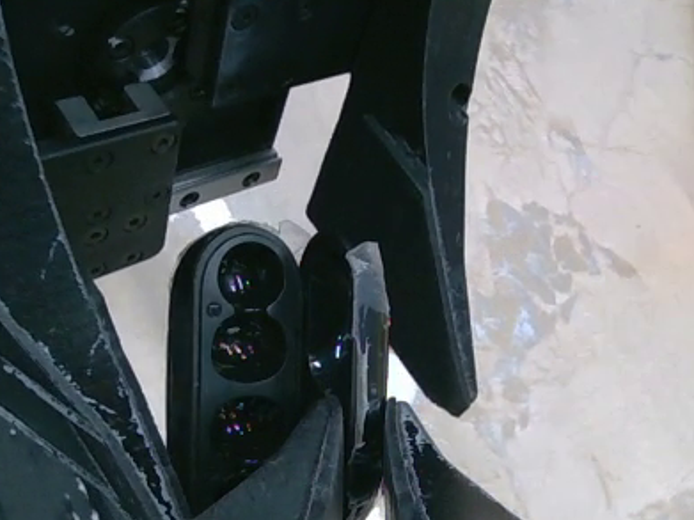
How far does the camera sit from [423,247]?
0.170 m

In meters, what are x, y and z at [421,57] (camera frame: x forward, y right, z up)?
(0.154, 0.016, 0.043)

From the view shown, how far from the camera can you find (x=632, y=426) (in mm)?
442

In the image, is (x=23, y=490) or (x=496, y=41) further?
(x=496, y=41)

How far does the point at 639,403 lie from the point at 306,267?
0.374m

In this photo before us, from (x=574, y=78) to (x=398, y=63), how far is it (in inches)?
16.30

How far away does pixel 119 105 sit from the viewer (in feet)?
0.513

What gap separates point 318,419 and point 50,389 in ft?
0.195

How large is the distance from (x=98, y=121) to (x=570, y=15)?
0.488 metres

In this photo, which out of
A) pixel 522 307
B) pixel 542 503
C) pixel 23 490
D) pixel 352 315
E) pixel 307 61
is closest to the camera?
pixel 352 315

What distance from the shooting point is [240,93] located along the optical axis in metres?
0.159

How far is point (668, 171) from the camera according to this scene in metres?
0.519

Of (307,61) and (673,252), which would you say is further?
(673,252)

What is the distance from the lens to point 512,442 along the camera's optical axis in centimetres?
42.3

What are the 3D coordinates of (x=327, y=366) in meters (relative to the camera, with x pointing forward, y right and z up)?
(0.142, -0.004, -0.022)

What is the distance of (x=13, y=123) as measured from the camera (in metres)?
0.106

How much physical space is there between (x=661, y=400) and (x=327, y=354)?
1.259 feet

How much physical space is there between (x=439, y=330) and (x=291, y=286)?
4.6cm

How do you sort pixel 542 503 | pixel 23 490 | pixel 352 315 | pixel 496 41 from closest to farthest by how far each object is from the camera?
pixel 352 315
pixel 23 490
pixel 542 503
pixel 496 41

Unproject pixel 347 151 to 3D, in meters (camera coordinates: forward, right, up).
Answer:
(0.182, 0.000, 0.027)

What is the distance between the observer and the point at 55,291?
0.118 metres

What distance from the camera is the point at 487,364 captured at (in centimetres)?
43.8

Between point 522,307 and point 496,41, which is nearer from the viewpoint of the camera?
point 522,307
